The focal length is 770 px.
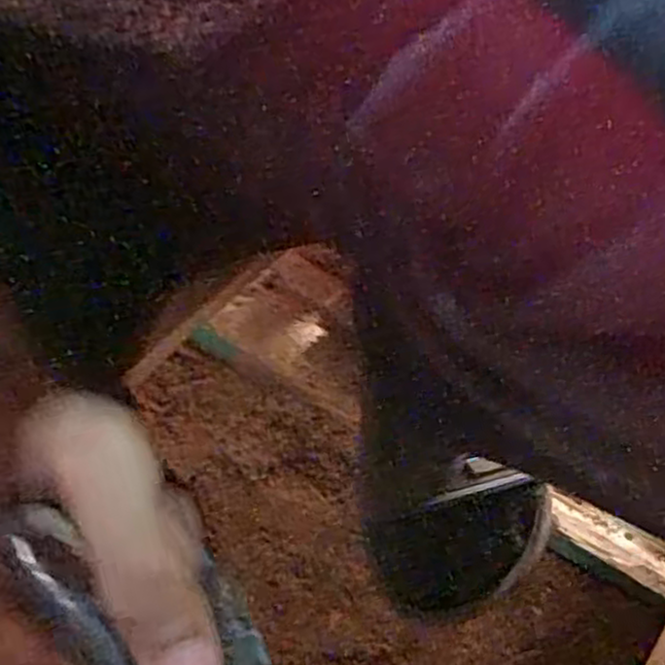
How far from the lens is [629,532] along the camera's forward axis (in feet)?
1.411

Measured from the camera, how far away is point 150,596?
0.624 feet

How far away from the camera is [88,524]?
7.56 inches

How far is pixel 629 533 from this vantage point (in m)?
0.429
